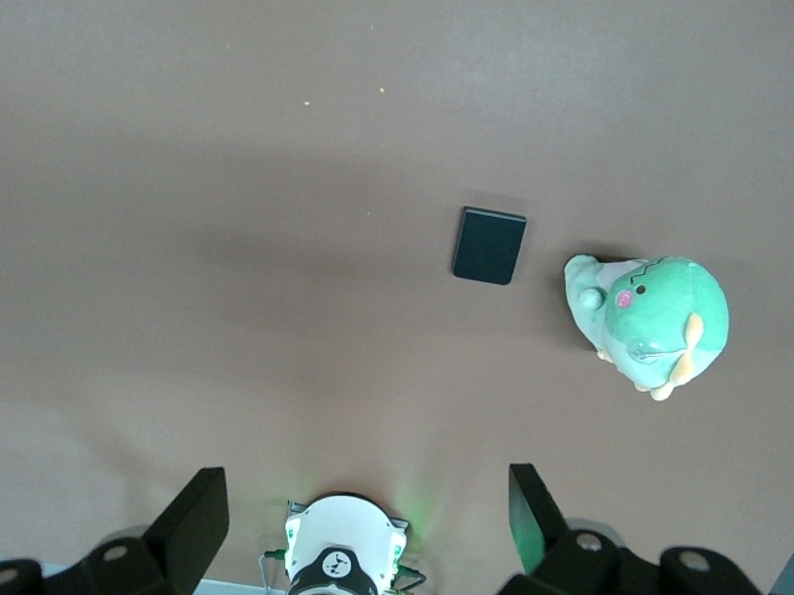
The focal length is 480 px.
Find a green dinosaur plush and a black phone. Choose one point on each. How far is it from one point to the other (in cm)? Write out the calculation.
Green dinosaur plush: pixel (651, 316), depth ≈ 41.5 cm
Black phone: pixel (489, 244), depth ≈ 56.3 cm
Offset across the image ≈ 13.9 cm
Depth offset = 56.3 - 41.5 = 14.8 cm
Straight-line distance = sqrt(offset across the image^2 + depth offset^2) = sqrt(13.9^2 + 14.8^2) = 20.3 cm
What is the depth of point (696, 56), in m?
0.483
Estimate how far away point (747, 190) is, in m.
0.528
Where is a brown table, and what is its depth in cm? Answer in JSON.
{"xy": [225, 186], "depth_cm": 56.1}
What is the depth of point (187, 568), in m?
0.122
